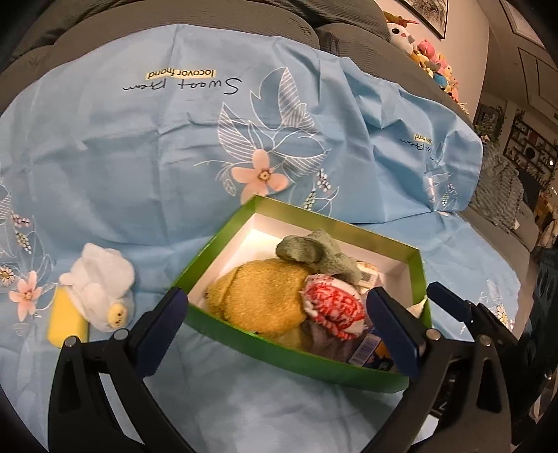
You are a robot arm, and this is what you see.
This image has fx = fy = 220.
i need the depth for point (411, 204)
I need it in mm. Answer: 531
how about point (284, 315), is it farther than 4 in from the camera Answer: Yes.
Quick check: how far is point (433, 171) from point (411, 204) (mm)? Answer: 134
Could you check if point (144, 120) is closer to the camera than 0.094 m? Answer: No.
